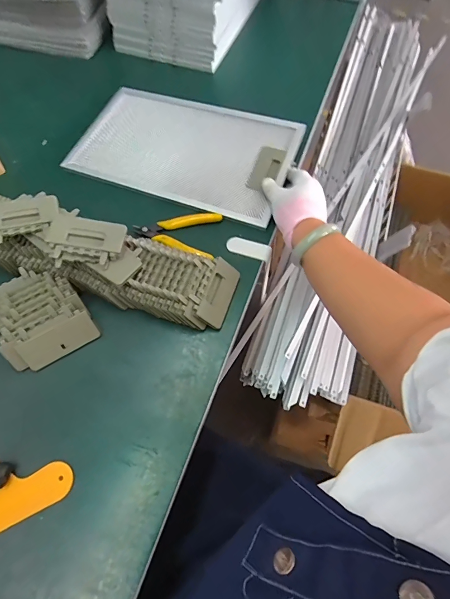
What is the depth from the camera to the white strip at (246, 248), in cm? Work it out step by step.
Edges: (226, 242), (271, 255)
True span across the view ~ 6.5 cm
Apparent span = sqrt((271 - 226)**2 + (255 - 242)**2) = 47 px
Focal length ~ 360 px
Depth = focal length * true span / apparent span = 360 * 6.5 / 47 = 49.8 cm
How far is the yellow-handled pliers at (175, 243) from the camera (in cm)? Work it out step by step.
Edges: (134, 235), (212, 255)
True span across the view ~ 11.3 cm
Apparent span = sqrt((212 - 134)**2 + (255 - 235)**2) = 81 px
Depth = focal length * true span / apparent span = 360 * 11.3 / 81 = 50.2 cm
